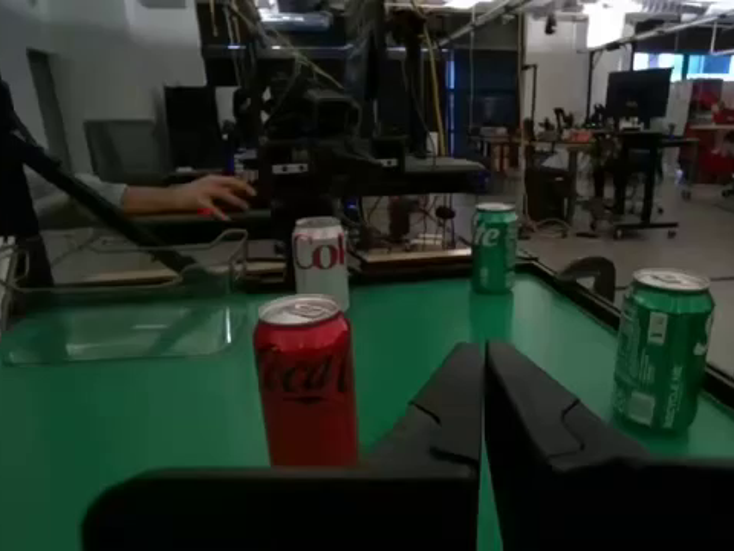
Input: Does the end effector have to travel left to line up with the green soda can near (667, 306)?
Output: No
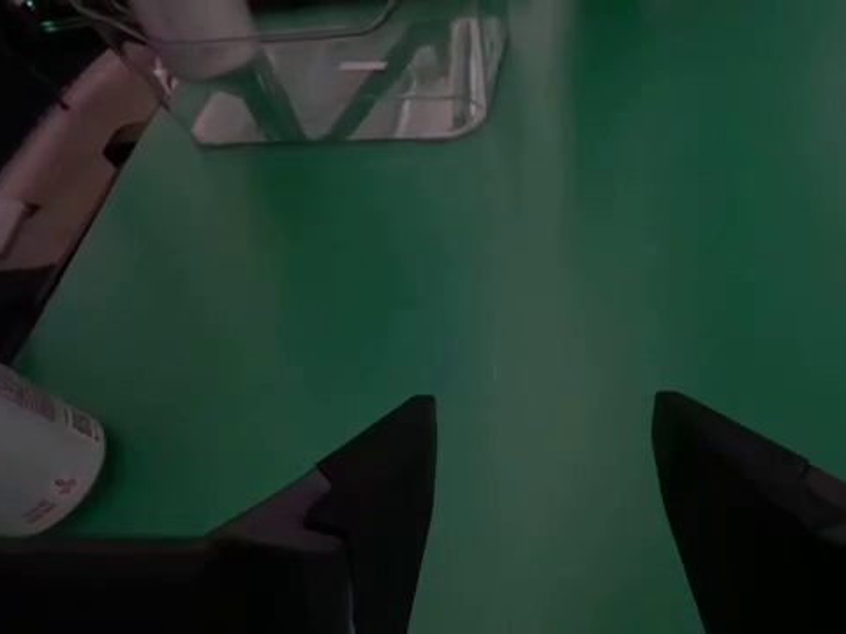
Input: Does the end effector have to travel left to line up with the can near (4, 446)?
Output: Yes
